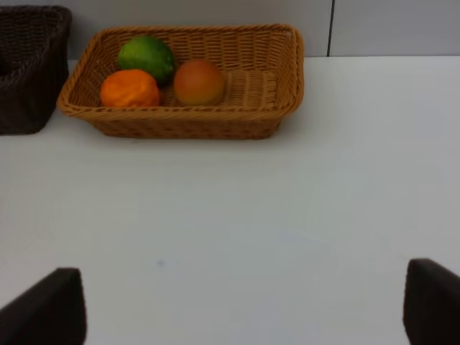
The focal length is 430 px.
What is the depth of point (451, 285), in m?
0.098
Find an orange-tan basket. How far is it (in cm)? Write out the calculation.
Pixel: (180, 122)
Edge pixels: (66, 81), (304, 81)
Size in the image = 304 - 66 = 238 px
Real size ~ 29.3 cm
Depth = focal length * real size / size in the image = 430 * 29.3 / 238 = 52.9 cm
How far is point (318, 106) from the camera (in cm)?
58.7
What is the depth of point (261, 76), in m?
0.630
